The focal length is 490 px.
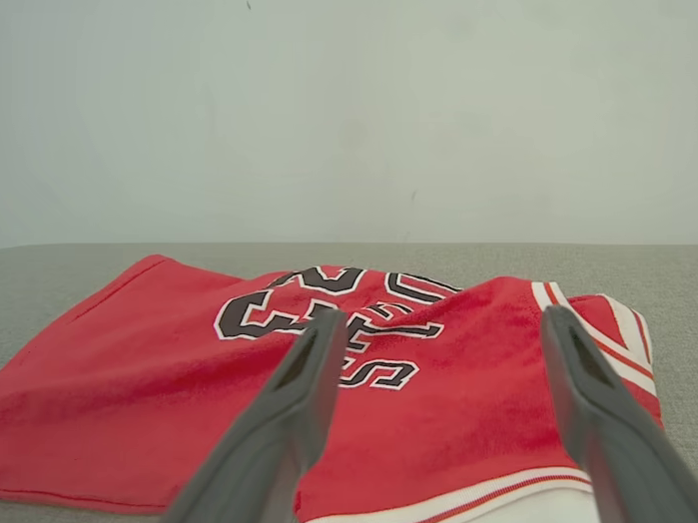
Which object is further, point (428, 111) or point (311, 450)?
point (428, 111)

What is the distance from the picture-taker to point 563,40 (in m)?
0.545

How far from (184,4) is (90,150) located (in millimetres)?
268

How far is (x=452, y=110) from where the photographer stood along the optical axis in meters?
0.618

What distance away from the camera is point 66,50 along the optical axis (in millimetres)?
744

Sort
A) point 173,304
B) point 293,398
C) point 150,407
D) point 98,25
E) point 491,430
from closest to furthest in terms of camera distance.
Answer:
point 293,398
point 491,430
point 150,407
point 173,304
point 98,25

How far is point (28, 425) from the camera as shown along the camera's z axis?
31.6 cm

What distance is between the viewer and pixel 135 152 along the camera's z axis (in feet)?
2.563

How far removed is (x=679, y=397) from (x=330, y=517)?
203 mm

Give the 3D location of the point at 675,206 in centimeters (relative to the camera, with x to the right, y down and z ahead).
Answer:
(43.0, -7.6, 58.1)

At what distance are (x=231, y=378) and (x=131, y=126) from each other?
567mm

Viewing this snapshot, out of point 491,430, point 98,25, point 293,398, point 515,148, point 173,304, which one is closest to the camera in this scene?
point 293,398

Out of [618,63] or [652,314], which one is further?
[618,63]

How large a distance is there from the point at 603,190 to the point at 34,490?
0.627 metres

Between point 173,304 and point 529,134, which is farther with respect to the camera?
point 529,134

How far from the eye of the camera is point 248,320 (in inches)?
13.58

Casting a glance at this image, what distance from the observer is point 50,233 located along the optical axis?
2.930ft

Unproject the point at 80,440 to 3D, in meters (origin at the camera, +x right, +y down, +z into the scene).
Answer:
(-0.147, 0.100, 0.304)

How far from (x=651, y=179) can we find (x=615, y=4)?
0.716 feet

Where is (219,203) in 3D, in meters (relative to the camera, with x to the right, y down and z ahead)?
(-0.185, -0.085, 0.777)

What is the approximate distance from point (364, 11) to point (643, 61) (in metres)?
0.340

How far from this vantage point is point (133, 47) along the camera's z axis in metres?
0.712

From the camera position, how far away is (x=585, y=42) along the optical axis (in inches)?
21.18
